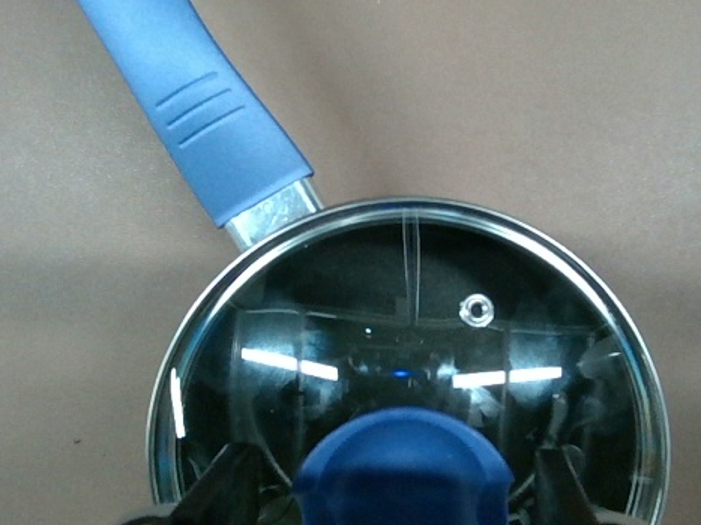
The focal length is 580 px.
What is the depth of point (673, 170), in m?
0.274
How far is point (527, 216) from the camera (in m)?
0.274
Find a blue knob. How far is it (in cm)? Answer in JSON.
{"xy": [403, 489], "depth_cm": 14.4}
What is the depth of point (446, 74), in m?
0.269
